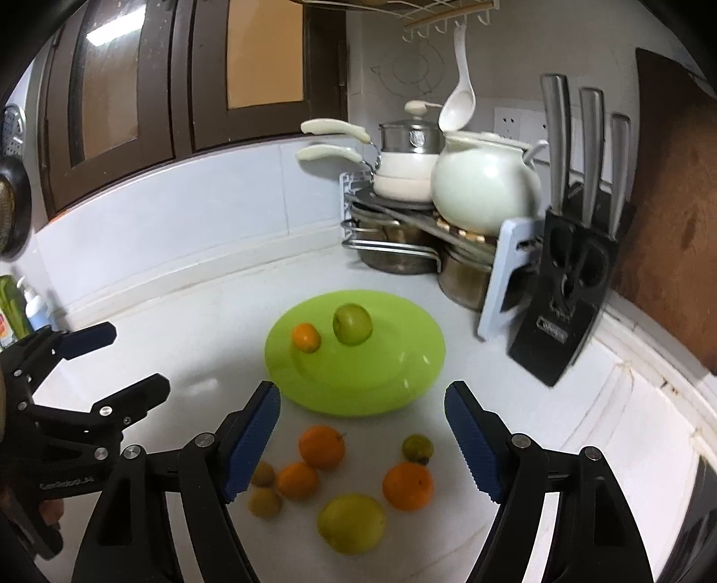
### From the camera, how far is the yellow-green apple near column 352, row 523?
Roughly 5.7 inches.

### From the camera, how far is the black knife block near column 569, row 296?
Roughly 9.2 inches.

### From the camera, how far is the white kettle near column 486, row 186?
Roughly 10.8 inches.

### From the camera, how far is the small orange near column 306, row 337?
Roughly 12.9 inches.

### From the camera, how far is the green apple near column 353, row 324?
Roughly 13.0 inches.

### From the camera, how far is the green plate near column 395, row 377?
Roughly 12.0 inches.

